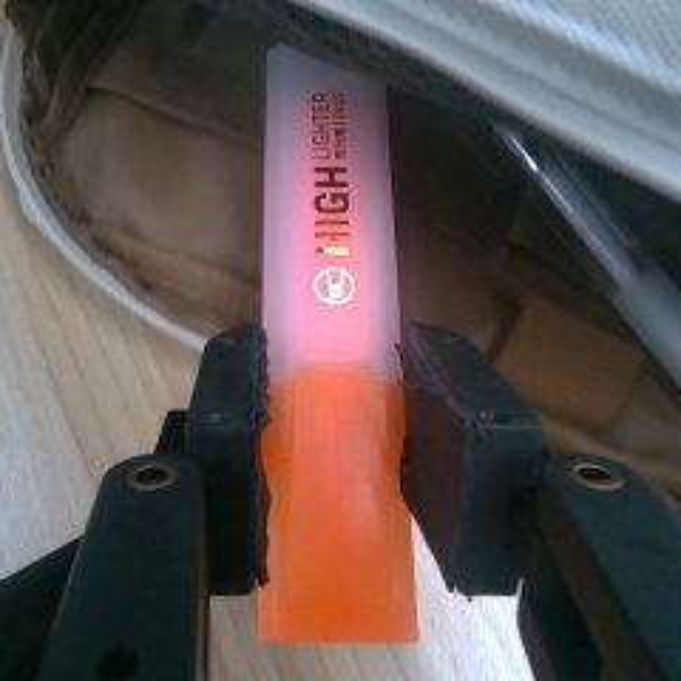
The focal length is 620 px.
[request] Determine the physical width of the orange highlighter seen at [336, 597].
[A] 2 centimeters
[B] 3 centimeters
[reply] [A]
